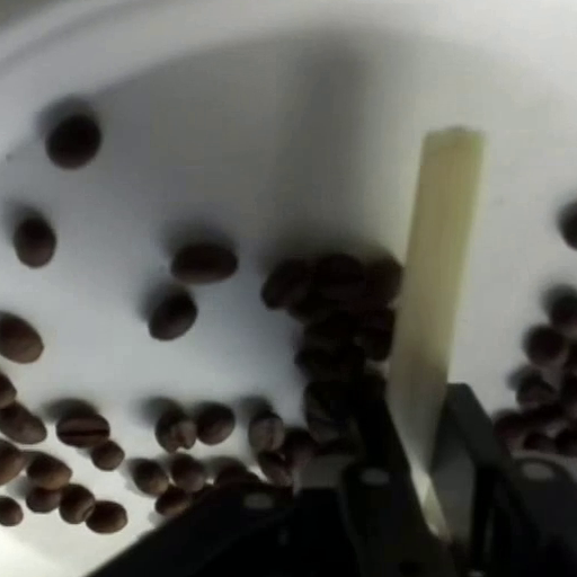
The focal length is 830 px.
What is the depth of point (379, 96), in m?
0.132
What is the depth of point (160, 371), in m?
0.169
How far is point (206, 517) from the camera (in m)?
0.116
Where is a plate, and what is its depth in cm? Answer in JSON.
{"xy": [213, 145], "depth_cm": 13.6}
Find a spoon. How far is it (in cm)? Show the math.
Location: (443, 225)
Endpoints: (396, 326), (454, 332)
Span in pixels = sqrt((454 - 396)^2 + (332 - 326)^2) = 58 px
True span ≈ 1.0 cm
Depth = focal length * true span / span in pixels = 830 * 1.0 / 58 = 14.3 cm
